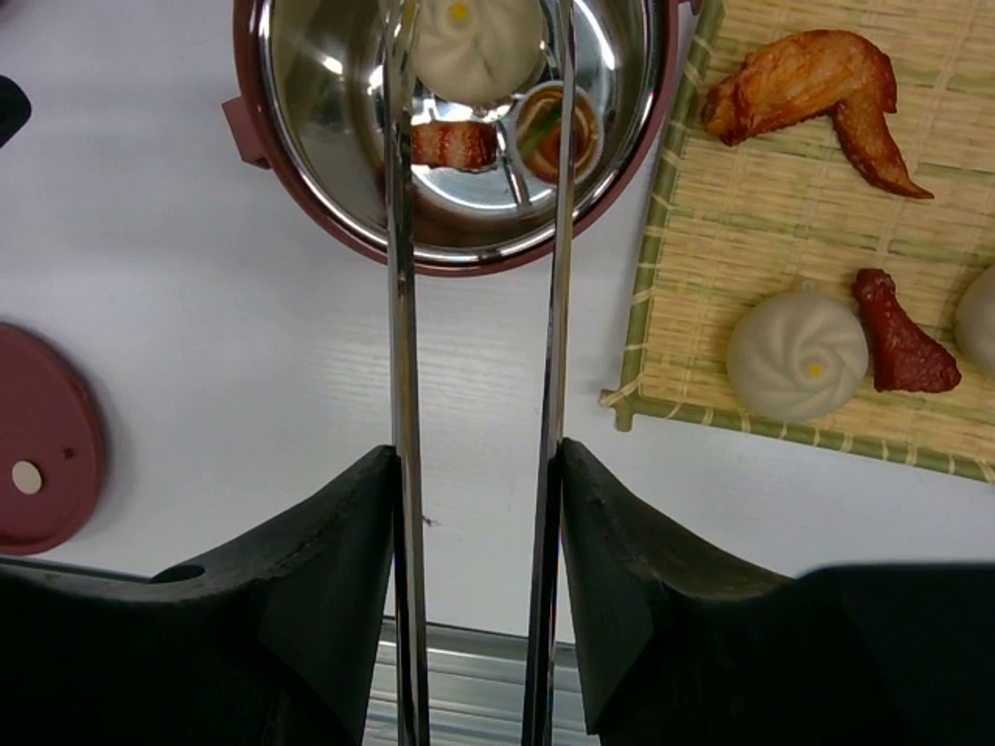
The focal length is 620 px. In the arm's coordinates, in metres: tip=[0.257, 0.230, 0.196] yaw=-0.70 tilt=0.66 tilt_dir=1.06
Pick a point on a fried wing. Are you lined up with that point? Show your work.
Fried wing: at (813, 73)
Where the gripper would land if lowered vertically: (540, 340)
Error right in the image: about 0.111 m
Error up in the image: about 0.113 m
Image right, in the arm's axes = (cos(yaw), sin(yaw)) = (cos(-0.70), sin(-0.70)) = (0.765, -0.644)
Image up, in the arm's axes = (-sin(yaw), cos(yaw)) = (0.644, 0.765)
Move = error right * image right + error up * image up = 0.111 * (0.765, -0.644) + 0.113 * (0.644, 0.765) = (0.158, 0.015) m
New position = tip + move = (0.257, 0.230) + (0.158, 0.015) = (0.415, 0.245) m
Distance to move = sqrt(0.158^2 + 0.015^2) = 0.159 m
Lined up (within 0.02 m)? 0.159 >= 0.02, so no
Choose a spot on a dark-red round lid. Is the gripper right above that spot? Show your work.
Dark-red round lid: at (50, 434)
Where the gripper would land if lowered vertically: (540, 340)
Error right in the image: about -0.295 m
Error up in the image: about -0.060 m
Image right, in the arm's axes = (cos(yaw), sin(yaw)) = (cos(-0.70), sin(-0.70)) = (0.765, -0.644)
Image up, in the arm's axes = (-sin(yaw), cos(yaw)) = (0.644, 0.765)
Move = error right * image right + error up * image up = -0.295 * (0.765, -0.644) + (-0.060) * (0.644, 0.765) = (-0.264, 0.144) m
New position = tip + move = (0.257, 0.230) + (-0.264, 0.144) = (-0.007, 0.374) m
Distance to move = sqrt((-0.264)^2 + 0.144^2) = 0.301 m
Lined up (within 0.02 m)? 0.301 >= 0.02, so no
